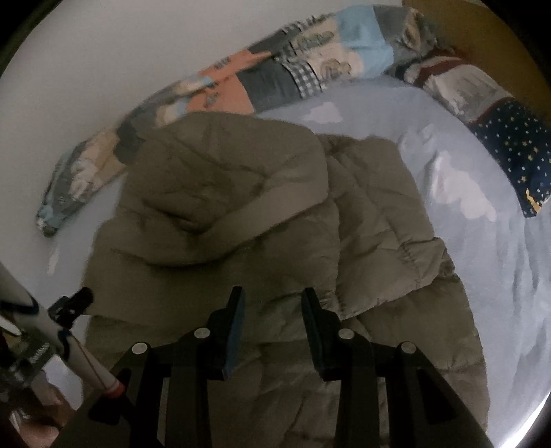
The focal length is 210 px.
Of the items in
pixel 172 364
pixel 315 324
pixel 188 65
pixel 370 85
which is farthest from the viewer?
pixel 188 65

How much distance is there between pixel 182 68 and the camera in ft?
2.128

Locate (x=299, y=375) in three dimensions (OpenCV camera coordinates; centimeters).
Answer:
(2.2, 10.9, 14.3)

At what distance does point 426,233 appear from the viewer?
6.49 inches

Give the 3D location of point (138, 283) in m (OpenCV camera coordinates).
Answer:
(-0.133, 0.045, 0.179)

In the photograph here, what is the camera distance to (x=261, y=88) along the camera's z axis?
0.406m

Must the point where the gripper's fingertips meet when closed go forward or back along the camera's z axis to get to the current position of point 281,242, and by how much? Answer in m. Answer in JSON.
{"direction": "forward", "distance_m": 0.037}

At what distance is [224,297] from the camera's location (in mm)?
159

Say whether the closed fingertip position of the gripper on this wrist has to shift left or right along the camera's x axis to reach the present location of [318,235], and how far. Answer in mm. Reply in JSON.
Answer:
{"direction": "right", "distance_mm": 35}

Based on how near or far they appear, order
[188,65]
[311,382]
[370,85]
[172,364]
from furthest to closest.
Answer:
[188,65] > [370,85] > [311,382] > [172,364]

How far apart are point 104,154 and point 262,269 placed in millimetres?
663

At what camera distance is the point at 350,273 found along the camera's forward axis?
6.41 inches

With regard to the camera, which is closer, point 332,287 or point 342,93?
point 332,287

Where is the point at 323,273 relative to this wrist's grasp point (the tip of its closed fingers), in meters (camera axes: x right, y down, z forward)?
(0.039, -0.010, 0.029)

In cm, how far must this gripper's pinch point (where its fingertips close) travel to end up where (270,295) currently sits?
2.6

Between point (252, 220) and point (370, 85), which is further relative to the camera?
point (370, 85)

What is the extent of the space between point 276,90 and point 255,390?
0.541m

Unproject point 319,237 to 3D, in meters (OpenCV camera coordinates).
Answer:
(0.038, -0.001, 0.165)

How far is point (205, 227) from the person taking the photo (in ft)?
0.582

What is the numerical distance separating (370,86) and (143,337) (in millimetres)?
689

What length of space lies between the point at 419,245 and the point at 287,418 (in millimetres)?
188

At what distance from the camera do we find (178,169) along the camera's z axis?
0.644 ft

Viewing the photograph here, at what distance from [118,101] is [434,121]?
123.1 centimetres

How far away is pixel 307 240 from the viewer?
6.46 inches

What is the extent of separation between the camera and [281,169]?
0.178 metres

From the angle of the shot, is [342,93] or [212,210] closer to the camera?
[212,210]

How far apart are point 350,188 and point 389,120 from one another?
0.889 feet
